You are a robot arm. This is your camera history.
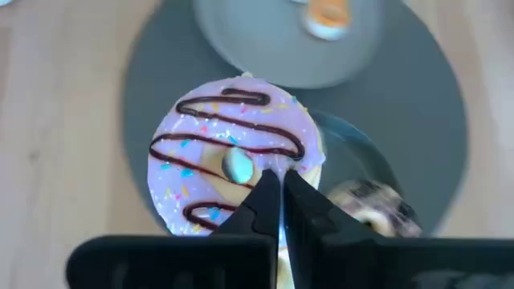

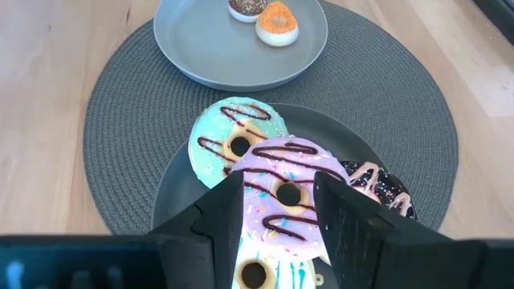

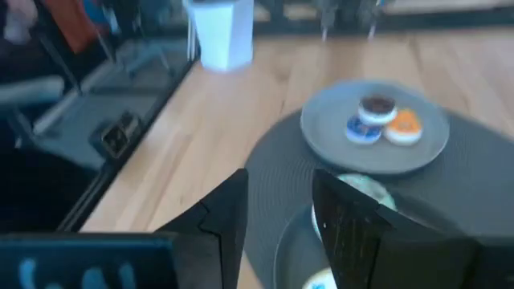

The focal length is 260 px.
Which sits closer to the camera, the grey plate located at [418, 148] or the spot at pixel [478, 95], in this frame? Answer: grey plate located at [418, 148]
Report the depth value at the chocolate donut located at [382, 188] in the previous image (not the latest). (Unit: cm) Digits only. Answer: 18.9
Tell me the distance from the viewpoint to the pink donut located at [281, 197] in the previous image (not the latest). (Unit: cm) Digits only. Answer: 16.3
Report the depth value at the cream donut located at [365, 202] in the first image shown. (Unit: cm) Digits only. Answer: 22.0
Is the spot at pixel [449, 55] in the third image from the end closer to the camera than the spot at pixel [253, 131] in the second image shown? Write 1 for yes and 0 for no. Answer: 0
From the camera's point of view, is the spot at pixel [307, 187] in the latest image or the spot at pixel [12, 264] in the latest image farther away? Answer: spot at pixel [307, 187] in the latest image
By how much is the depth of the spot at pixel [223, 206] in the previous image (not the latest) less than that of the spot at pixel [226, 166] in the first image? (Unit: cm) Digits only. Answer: 4.5
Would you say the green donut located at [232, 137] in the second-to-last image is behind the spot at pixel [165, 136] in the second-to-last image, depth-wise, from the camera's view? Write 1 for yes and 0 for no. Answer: 0
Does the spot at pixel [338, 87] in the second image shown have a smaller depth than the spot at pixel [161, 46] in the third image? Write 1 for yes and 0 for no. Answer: 1
